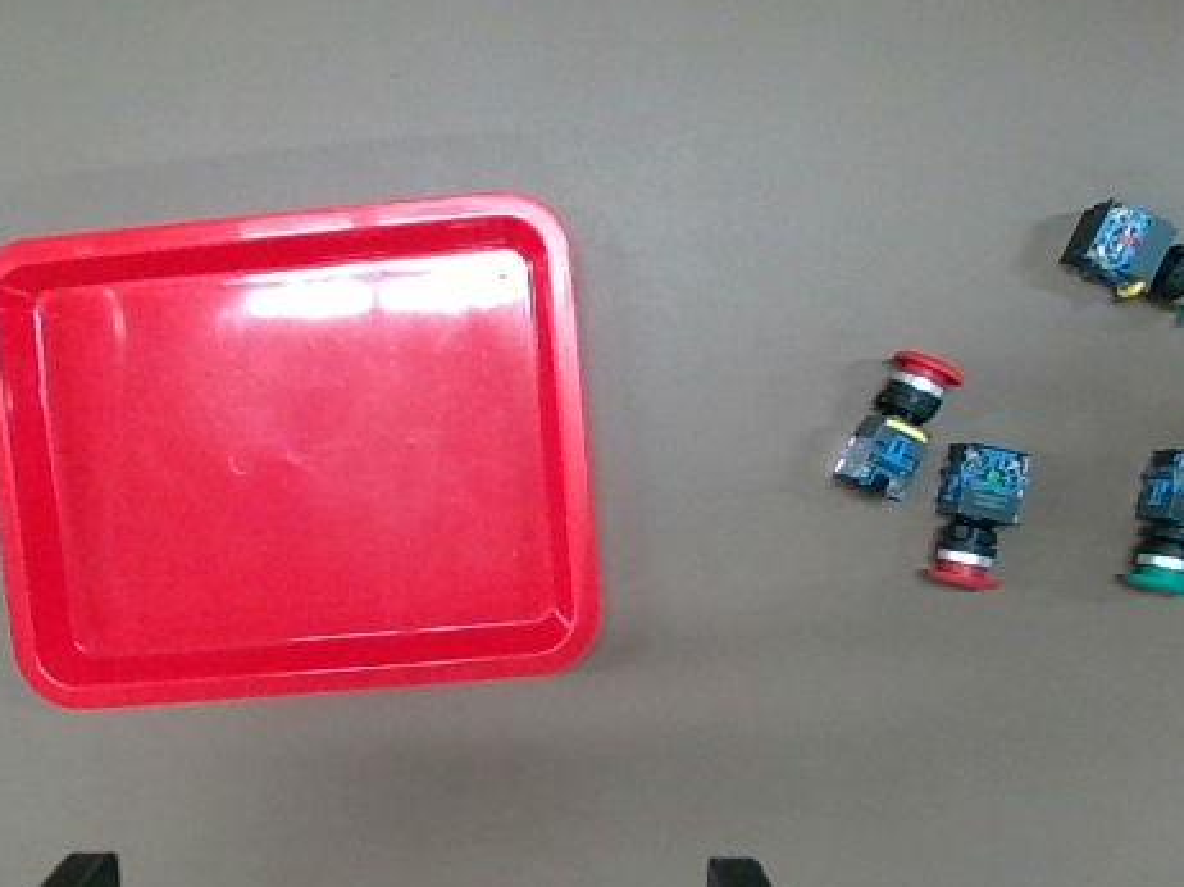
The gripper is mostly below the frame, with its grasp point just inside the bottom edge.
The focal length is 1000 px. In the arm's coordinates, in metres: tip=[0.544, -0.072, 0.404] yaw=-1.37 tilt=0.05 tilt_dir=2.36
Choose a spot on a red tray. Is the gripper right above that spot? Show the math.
Red tray: pixel (285, 439)
Where the gripper would land: (493, 527)
Error right in the image ≈ -0.119 m
Error up in the image ≈ 0.053 m
Image right, in the arm's axes = (cos(yaw), sin(yaw)) = (cos(-1.37), sin(-1.37)) = (0.199, -0.980)
Image up, in the arm's axes = (-sin(yaw), cos(yaw)) = (0.980, 0.199)
Move = error right × image right + error up × image up = -0.119 × (0.199, -0.980) + 0.053 × (0.980, 0.199) = (0.028, 0.127) m
Target = tip + move = (0.544, -0.072) + (0.028, 0.127) = (0.572, 0.055) m
Distance to move = √(0.028² + 0.127²) = 0.130 m
Lined up (within 0.02 m)? 0.130 ≥ 0.02, so no
